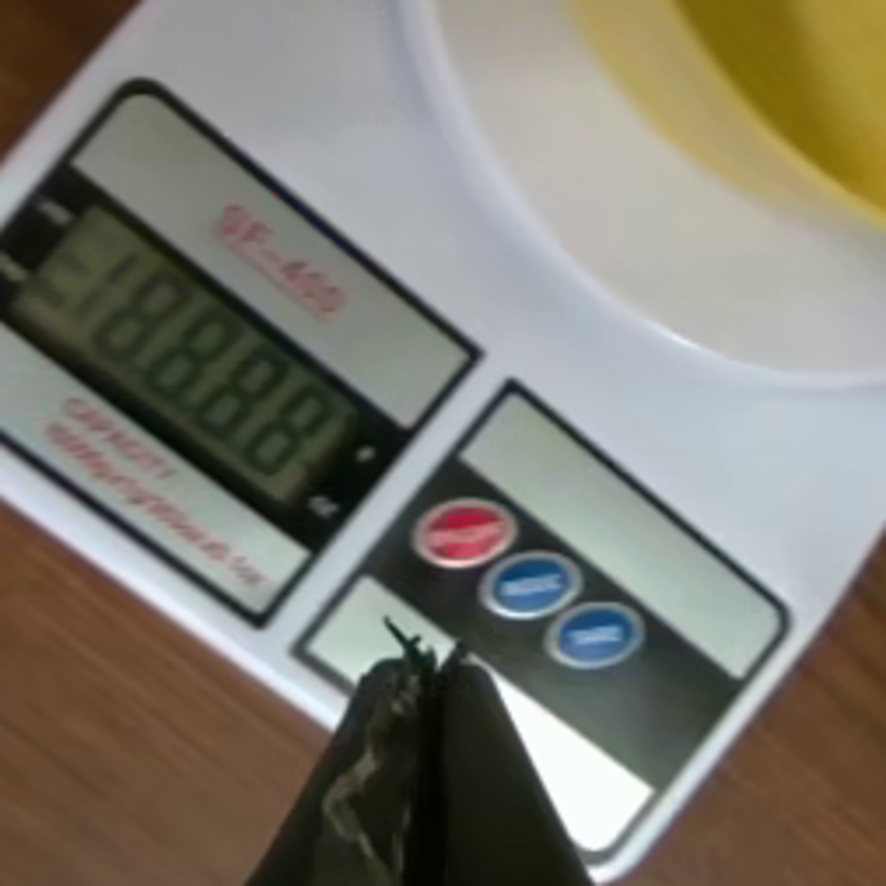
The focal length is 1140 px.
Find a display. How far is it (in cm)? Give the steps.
Position in the image: (110, 302)
Edge pixels: (49, 255), (324, 461)
Size in pixels = √((324 - 49)² + (461 - 255)²) = 344 px
Physical size ≈ 5.1 cm
Distance from the camera = focal length × physical size / size in pixels = 1140 × 5.1 / 344 = 16.9 cm
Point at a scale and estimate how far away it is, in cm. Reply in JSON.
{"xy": [358, 337], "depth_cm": 17.7}
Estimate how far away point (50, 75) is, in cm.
18.5
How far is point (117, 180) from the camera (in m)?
0.168
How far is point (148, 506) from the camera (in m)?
0.173
